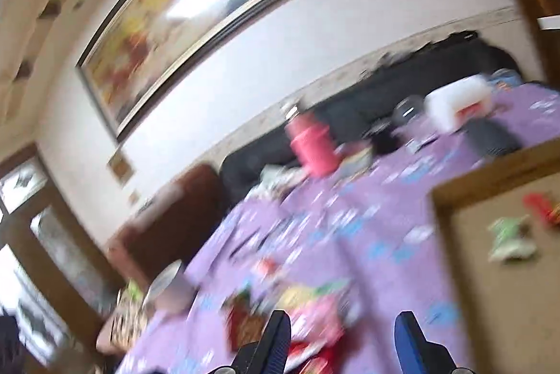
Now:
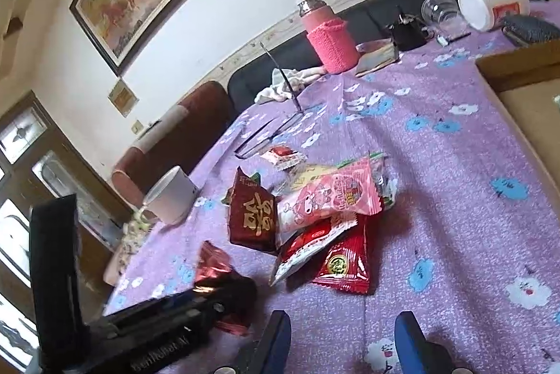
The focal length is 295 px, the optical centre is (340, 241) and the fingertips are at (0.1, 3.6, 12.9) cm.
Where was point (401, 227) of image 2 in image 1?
[357, 346]
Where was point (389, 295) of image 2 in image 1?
out of view
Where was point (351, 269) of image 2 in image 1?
out of view
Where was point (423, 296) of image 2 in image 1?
out of view
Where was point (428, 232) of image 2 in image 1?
[376, 352]
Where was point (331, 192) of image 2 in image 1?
[304, 322]
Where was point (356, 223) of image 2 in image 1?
[322, 346]
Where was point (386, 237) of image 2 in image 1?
[345, 354]
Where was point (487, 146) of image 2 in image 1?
[430, 274]
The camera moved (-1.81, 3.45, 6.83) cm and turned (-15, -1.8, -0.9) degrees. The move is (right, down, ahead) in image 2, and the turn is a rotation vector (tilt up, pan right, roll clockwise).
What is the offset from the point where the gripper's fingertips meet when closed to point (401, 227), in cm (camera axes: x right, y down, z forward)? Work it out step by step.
Same point in image 1: (357, 346)
Lens distortion: too large to triangulate
Depth by eye ≈ 18.5 cm
Right of the camera = (x − centre x) × depth ÷ focal length = (401 − 340) × 18.5 ÷ 295 = 3.8 cm
Down from the camera = (y − centre y) × depth ÷ focal length = (227 − 241) × 18.5 ÷ 295 = -0.9 cm
From the fingertips = (right, down, depth) − fingertips = (3.8, -0.9, 18.5) − (0.1, 3.6, 12.9) = (3.7, -4.5, 5.6) cm
Between the fingers? no
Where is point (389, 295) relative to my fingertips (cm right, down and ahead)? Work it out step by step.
Same point in image 1: out of view, so can't triangulate
Depth by eye ≈ 15.8 cm
Right of the camera = (x − centre x) × depth ÷ focal length = (389 − 340) × 15.8 ÷ 295 = 2.6 cm
Down from the camera = (y − centre y) × depth ÷ focal length = (295 − 241) × 15.8 ÷ 295 = 2.9 cm
From the fingertips = (right, down, depth) − fingertips = (2.6, 2.9, 15.8) − (0.1, 3.6, 12.9) = (2.5, -0.7, 2.9) cm
Between the fingers? no
